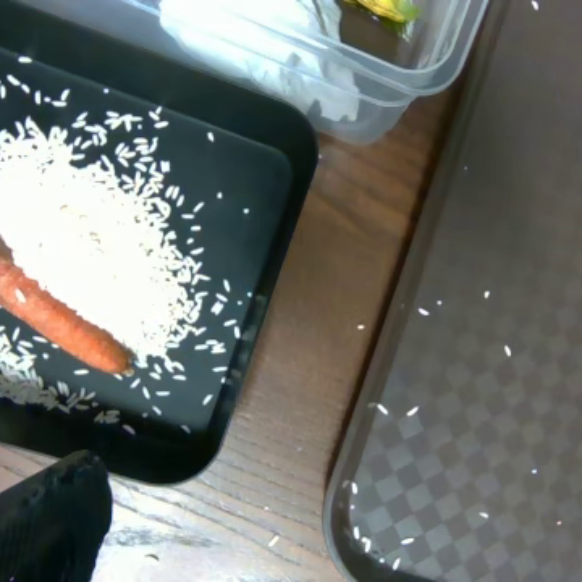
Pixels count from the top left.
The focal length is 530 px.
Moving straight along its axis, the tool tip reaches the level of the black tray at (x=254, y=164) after 22 centimetres.
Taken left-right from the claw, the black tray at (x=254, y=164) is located 5 centimetres to the left.
